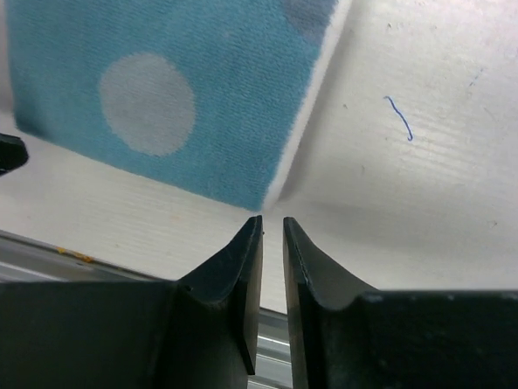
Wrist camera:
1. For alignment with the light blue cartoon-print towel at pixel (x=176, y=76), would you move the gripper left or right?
left
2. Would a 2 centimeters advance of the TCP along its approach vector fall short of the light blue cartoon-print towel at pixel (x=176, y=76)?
yes
